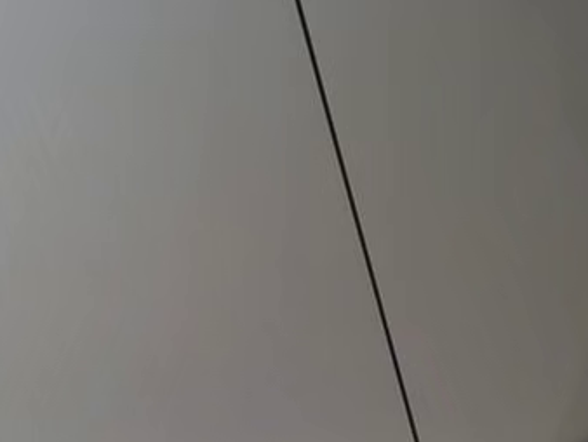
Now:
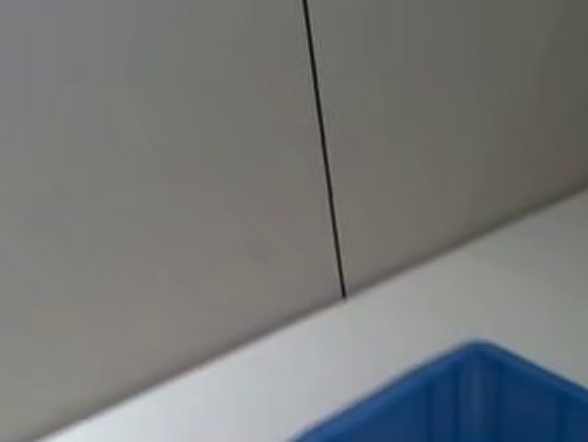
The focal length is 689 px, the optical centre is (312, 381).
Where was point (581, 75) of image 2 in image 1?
out of view
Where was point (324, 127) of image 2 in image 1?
[400, 373]
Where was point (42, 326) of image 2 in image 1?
out of view
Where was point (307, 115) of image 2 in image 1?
[381, 364]
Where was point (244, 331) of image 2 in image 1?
out of view
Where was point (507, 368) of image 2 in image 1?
out of view
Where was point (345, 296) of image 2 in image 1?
out of view
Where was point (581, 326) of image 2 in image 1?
out of view
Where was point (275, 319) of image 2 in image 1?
out of view
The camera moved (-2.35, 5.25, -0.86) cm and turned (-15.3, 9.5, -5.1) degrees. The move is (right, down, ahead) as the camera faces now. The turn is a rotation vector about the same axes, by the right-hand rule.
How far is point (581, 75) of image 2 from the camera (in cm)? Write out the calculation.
Match in image 1: out of view, so can't triangulate
Depth by eye: about 71.2 cm
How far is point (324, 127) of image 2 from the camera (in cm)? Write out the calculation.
Match in image 1: (400, 373)
Lens distortion: small
Corrected for the turn = (400, 373) rotated by (15.3, -9.5, 5.1) degrees = (295, 188)
Parallax in y = 188 - 127 = 61 px
Pixels from centre = 188 - 381 = -193 px
Depth = (focal length * move down - pixels from centre * move ahead) / parallax = (689 * 5.25 - (-193) * (-0.86)) / 61 = (3617.25 - 165.98) / 61 = 3451.27 / 61 = 56.6 cm
